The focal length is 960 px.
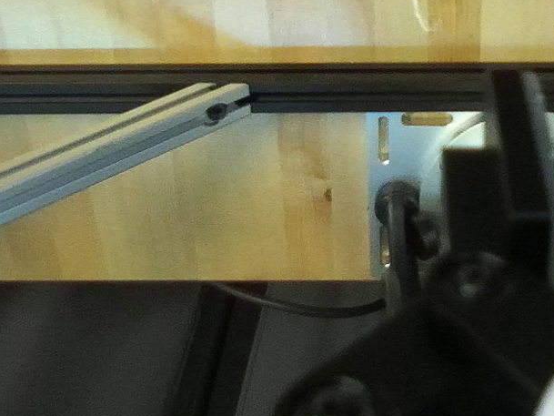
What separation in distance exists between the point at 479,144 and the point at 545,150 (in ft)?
1.273

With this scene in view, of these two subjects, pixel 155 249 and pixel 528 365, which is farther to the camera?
pixel 155 249

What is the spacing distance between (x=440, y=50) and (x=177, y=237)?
20.3 centimetres

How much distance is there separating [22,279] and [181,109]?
20.1 centimetres

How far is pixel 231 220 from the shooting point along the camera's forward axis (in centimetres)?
58.9

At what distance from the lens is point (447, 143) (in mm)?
525

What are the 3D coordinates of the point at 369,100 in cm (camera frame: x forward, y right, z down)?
(50.5, 5.0, -5.7)

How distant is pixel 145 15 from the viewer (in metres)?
0.512

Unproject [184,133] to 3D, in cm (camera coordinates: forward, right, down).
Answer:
(49.4, -4.6, -3.9)

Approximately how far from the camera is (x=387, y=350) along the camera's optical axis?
0.375 ft

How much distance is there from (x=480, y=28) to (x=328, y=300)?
214 millimetres

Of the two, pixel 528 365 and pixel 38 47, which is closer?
pixel 528 365

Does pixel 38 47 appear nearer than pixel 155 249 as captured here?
Yes

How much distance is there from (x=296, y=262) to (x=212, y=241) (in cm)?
5.2

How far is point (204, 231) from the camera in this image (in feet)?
1.954

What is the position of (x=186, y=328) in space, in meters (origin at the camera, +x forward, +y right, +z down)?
(1.114, -0.096, 0.130)

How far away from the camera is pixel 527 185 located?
12.6 centimetres

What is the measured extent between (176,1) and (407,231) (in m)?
0.181

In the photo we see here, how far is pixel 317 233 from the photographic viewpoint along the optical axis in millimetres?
586

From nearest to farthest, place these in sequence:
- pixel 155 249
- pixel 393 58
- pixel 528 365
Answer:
1. pixel 528 365
2. pixel 393 58
3. pixel 155 249

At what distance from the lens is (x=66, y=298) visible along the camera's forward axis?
115.8 centimetres

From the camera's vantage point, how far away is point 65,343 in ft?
3.653

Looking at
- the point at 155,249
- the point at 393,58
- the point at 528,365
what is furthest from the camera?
the point at 155,249
